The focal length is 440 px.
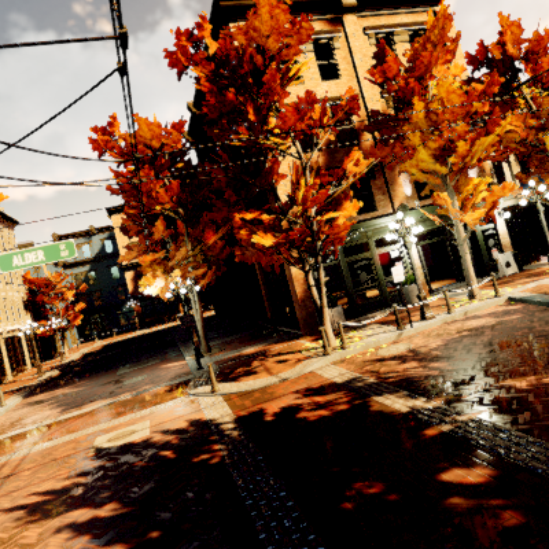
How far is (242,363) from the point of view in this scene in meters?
15.7

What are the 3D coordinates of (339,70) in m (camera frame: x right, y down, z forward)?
(2.90, -9.04, 18.73)

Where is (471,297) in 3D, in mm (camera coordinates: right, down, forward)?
(7183, 767, 15897)

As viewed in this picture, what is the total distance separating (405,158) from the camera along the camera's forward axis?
52.5 feet

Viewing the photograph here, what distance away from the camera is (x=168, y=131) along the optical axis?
60.7 feet

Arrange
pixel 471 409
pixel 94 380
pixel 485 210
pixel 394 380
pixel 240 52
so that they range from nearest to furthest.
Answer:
pixel 471 409
pixel 394 380
pixel 240 52
pixel 485 210
pixel 94 380

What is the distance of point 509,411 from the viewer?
685 centimetres

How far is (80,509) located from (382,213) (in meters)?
15.2

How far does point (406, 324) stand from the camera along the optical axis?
1466cm

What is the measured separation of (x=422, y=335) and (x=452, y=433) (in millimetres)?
6824

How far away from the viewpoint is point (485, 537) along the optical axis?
4.38 m

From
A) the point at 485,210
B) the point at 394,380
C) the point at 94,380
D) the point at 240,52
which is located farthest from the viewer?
the point at 94,380

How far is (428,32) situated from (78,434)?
1708 centimetres

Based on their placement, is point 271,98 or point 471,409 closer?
point 471,409

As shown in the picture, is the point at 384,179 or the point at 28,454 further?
the point at 384,179

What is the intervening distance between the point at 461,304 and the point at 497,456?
10718mm

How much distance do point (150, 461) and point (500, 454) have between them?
6.34 metres

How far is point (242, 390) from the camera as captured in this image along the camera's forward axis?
1226cm

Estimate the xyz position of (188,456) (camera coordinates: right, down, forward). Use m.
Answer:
(-1.61, 3.41, 8.64)

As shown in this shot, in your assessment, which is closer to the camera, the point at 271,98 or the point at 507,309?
the point at 271,98

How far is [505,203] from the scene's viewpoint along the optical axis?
2073 centimetres

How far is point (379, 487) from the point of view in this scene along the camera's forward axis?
18.8 feet

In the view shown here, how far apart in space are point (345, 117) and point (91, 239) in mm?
53050
